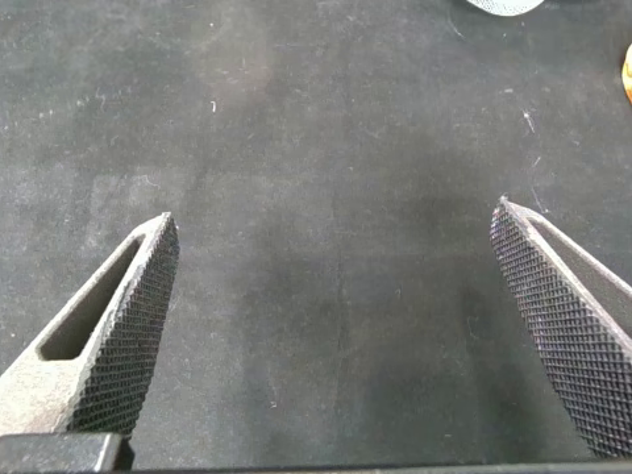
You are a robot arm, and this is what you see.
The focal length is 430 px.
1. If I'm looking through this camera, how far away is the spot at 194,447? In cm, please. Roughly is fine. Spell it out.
Eighteen centimetres
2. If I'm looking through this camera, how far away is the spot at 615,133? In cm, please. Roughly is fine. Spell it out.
Twenty-three centimetres
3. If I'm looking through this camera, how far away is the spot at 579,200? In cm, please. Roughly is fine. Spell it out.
Twenty-two centimetres
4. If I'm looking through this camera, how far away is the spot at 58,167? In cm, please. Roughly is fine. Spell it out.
Twenty-three centimetres
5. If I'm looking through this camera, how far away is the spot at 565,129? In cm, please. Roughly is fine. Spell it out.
Twenty-three centimetres
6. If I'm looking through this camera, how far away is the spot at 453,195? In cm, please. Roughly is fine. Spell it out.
Twenty-two centimetres
